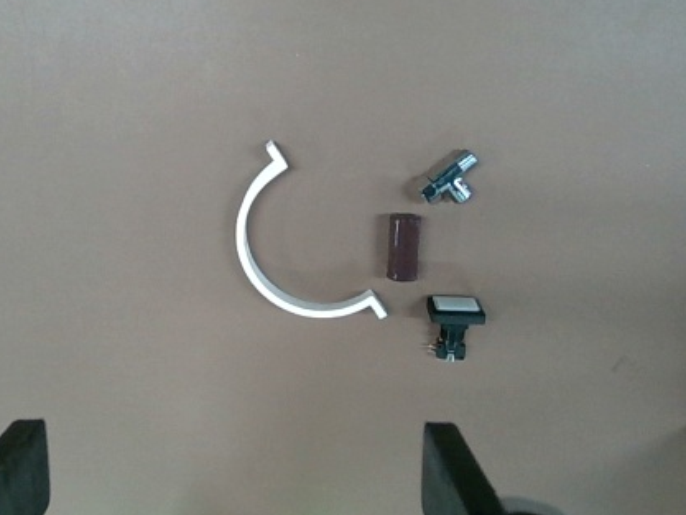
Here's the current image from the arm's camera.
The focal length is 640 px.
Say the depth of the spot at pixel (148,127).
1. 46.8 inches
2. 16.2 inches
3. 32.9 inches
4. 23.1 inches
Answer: 4. 23.1 inches
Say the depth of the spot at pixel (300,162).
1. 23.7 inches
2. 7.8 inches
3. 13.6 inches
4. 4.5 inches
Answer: 1. 23.7 inches
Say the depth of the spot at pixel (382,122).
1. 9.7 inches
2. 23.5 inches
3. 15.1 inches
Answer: 2. 23.5 inches
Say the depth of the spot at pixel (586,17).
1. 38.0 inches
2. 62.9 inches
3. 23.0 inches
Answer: 3. 23.0 inches
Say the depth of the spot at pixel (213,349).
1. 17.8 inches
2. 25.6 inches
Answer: 2. 25.6 inches
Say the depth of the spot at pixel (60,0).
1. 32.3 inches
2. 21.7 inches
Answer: 2. 21.7 inches
